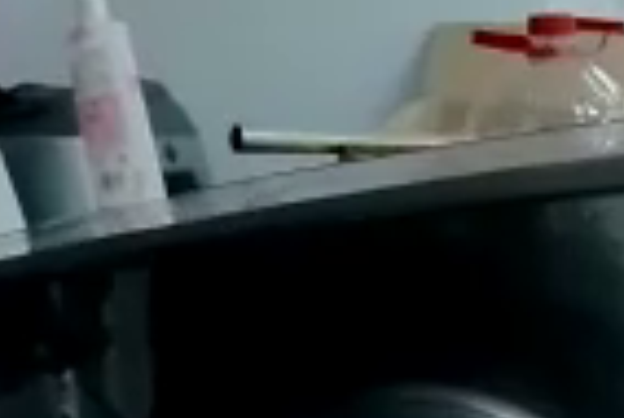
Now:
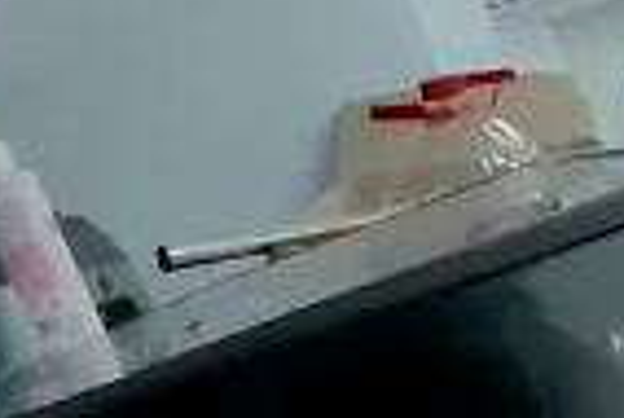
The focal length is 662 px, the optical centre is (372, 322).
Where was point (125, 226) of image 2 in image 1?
[201, 101]
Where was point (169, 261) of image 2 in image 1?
[240, 142]
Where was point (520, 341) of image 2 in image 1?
out of view
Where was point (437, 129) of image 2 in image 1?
[536, 66]
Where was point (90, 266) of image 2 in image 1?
[161, 132]
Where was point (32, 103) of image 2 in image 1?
out of view
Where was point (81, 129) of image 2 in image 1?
out of view
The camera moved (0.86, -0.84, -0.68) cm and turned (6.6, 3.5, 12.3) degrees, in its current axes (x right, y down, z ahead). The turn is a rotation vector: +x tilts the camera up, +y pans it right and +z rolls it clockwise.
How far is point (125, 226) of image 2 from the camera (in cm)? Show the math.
Same point in image 1: (201, 101)
Lens distortion: too large to triangulate
Estimated depth ≈ 165.0 cm
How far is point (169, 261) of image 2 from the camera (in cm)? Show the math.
Same point in image 1: (240, 142)
Lens distortion: small
Corrected for the turn = (240, 142) rotated by (-6.6, -3.5, -12.3) degrees = (174, 255)
Shift in y = 255 - 261 = -6 px, too small to triangulate
Estimated depth ≈ 81.8 cm
